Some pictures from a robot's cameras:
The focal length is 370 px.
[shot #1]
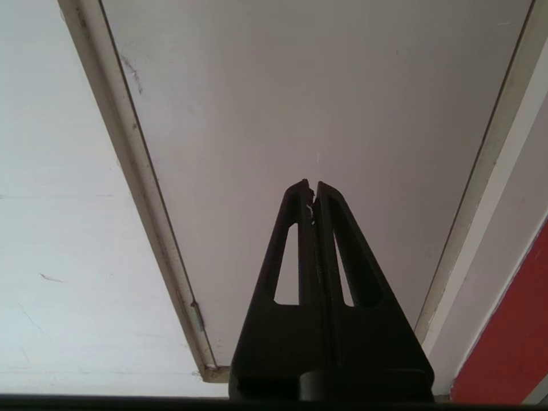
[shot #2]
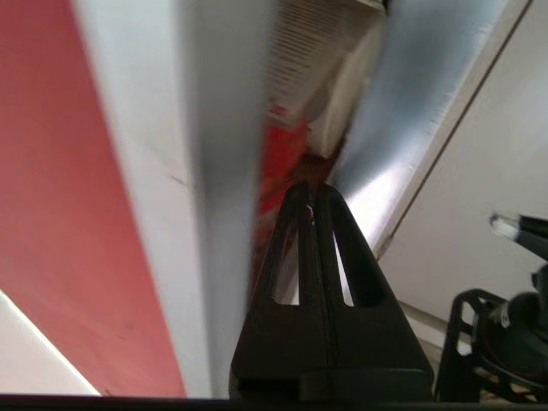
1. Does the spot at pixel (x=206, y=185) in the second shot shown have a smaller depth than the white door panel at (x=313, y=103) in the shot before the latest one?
Yep.
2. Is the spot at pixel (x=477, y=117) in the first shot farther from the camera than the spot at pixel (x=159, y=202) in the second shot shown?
Yep.
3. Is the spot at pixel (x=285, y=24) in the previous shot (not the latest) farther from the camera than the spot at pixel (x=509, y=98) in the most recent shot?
Nope.
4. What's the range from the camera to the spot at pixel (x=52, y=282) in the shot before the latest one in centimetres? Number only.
72.7
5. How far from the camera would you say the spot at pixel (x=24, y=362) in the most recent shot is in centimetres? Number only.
33.5
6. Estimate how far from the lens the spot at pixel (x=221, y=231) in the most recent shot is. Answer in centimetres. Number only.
13.5
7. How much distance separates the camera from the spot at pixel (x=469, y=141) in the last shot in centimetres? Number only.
74.0
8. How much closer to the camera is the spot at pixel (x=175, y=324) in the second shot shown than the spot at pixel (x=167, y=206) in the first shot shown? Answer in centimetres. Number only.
44.2
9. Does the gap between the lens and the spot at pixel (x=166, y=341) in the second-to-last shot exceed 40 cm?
Yep.
